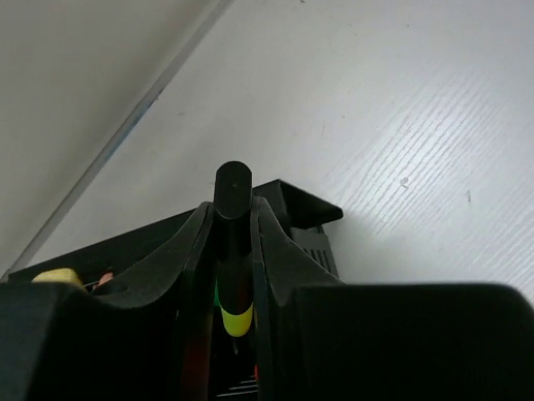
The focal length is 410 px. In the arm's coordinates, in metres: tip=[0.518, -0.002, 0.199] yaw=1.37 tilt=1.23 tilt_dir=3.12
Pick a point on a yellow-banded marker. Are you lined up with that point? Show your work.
Yellow-banded marker: at (232, 187)
Spot straight below the gripper: (351, 245)
Offset right in the picture: about 0.008 m, after correcting for the viewing angle (in raw pixels, the point is left of the landing spot)
Offset up in the picture: about 0.004 m
Picture right, in the arm's axes = (cos(yaw), sin(yaw)) = (cos(1.37), sin(1.37)) = (0.199, 0.980)
Picture up, in the arm's axes = (-sin(yaw), cos(yaw)) = (-0.980, 0.199)
Move = offset right * picture right + offset up * picture up = 0.008 * (0.199, 0.980) + 0.004 * (-0.980, 0.199) = (-0.002, 0.009) m
Goal = tip + move = (0.518, -0.002) + (-0.002, 0.009) = (0.516, 0.007) m
Distance to move = sqrt((-0.002)^2 + 0.009^2) = 0.009 m
Lined up (within 0.02 m)? 0.009 < 0.02, so yes
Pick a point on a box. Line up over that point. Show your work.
Box: at (309, 211)
Spot straight below the gripper: (351, 245)
Offset right in the picture: about -0.008 m
Offset up in the picture: about 0.016 m
Picture right, in the arm's axes = (cos(yaw), sin(yaw)) = (cos(1.37), sin(1.37)) = (0.199, 0.980)
Picture up, in the arm's axes = (-sin(yaw), cos(yaw)) = (-0.980, 0.199)
Move = offset right * picture right + offset up * picture up = -0.008 * (0.199, 0.980) + 0.016 * (-0.980, 0.199) = (-0.017, -0.005) m
Goal = tip + move = (0.518, -0.002) + (-0.017, -0.005) = (0.501, -0.007) m
Distance to move = sqrt((-0.017)^2 + (-0.005)^2) = 0.018 m
Lined up already (within 0.02 m)? 0.018 < 0.02, so yes
